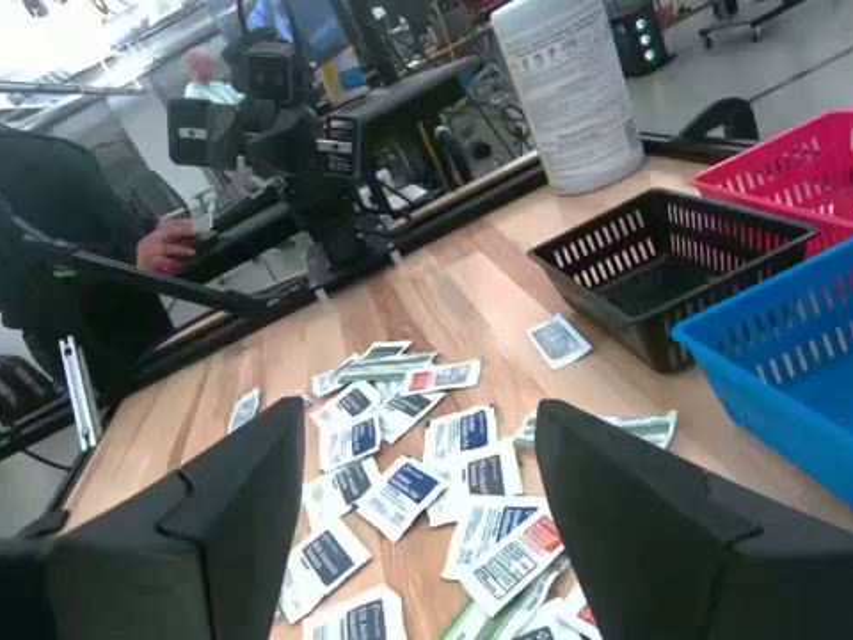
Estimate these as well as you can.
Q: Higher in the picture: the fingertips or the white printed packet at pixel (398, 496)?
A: The fingertips are higher in the picture.
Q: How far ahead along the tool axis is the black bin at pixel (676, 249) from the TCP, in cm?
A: It's 32.1 centimetres.
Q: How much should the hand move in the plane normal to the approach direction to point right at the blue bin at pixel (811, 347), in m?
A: The sideways and vertical offset from the gripper's axis to the blue bin at pixel (811, 347) is 0.214 metres to the right and 0.057 metres down.
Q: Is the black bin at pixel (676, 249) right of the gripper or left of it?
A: right
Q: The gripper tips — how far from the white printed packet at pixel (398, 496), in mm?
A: Looks like 250 millimetres.
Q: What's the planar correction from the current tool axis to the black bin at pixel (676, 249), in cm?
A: The gripper should go 21.9 centimetres to the right and 4.4 centimetres down.
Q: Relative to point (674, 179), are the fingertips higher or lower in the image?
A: In the image, the fingertips appear lower than point (674, 179).
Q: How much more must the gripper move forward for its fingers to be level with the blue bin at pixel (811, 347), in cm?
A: The blue bin at pixel (811, 347): 17.0 centimetres.
